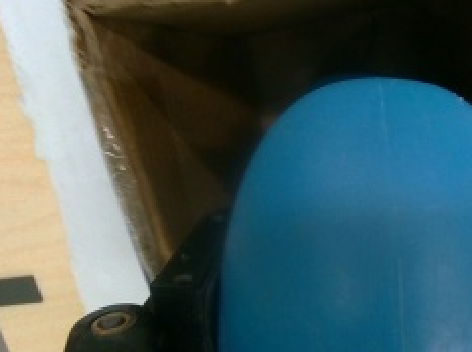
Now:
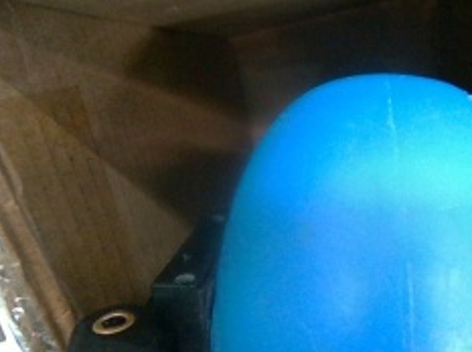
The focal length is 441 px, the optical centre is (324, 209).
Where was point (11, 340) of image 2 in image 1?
[47, 302]
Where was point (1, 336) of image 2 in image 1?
[38, 298]
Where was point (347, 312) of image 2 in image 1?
moved
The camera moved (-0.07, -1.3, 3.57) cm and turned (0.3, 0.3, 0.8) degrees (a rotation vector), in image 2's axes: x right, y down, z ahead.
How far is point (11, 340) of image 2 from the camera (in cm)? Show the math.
In image 1: (47, 302)
Lens distortion: small
Corrected for the turn = (47, 302) rotated by (-0.3, -0.3, -0.8) degrees = (45, 309)
Shift in x = 45 - 11 = 34 px
Pixels from centre = 45 - 324 = -279 px
Depth = (focal length × move right - pixels from centre × move ahead) / shift = (441 × (-0.07) - (-279) × 3.57) / 34 = (-30.87 - (-996.03)) / 34 = 965.16 / 34 = 28.4 cm
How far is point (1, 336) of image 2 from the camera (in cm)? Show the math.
In image 1: (38, 298)
Lens distortion: small
Corrected for the turn = (38, 298) rotated by (-0.3, -0.3, -0.8) degrees = (36, 305)
Shift in x = 36 - 1 = 35 px
Pixels from centre = 36 - 324 = -288 px
Depth = (focal length × move right - pixels from centre × move ahead) / shift = (441 × (-0.07) - (-288) × 3.57) / 35 = (-30.87 - (-1028.16)) / 35 = 997.29 / 35 = 28.5 cm
